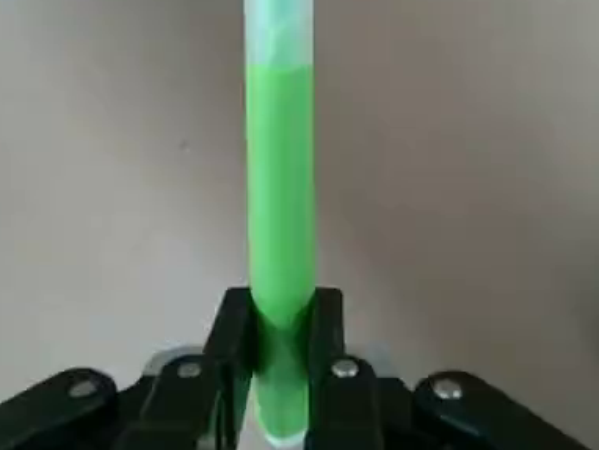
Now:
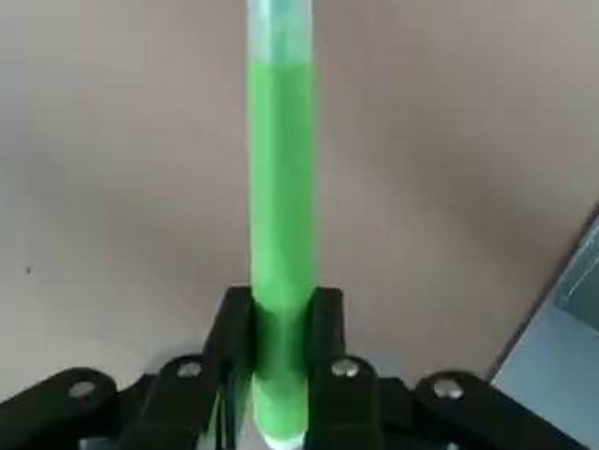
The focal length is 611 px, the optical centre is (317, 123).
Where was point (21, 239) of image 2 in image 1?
[184, 109]
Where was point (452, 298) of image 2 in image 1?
out of view
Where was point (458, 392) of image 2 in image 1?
on the gripper
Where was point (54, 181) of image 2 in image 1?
hidden
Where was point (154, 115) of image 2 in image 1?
[397, 21]
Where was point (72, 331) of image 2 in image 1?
[204, 234]
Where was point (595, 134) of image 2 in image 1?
out of view
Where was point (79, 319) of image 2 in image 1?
[217, 223]
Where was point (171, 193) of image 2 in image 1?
[382, 117]
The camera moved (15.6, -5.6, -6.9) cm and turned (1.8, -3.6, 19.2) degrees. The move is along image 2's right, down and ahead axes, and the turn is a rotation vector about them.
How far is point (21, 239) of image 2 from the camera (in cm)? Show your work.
In image 1: (184, 109)
Lens distortion: small
Without the rotation = (184, 109) rotated by (-1.8, 3.6, -19.2) degrees = (229, 166)
Parallax in x = 229 - 21 = 208 px
Pixels from centre = 229 - 317 = -88 px
Depth = (focal length · move right - pixels from centre · move ahead) / parallax = (611 · 15.6 - (-88) · (-6.9)) / 208 = (9531.6 - 607.2) / 208 = 8924.4 / 208 = 42.9 cm
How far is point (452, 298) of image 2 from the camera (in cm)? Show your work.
In image 1: out of view, so can't triangulate
Depth ≈ 40.9 cm
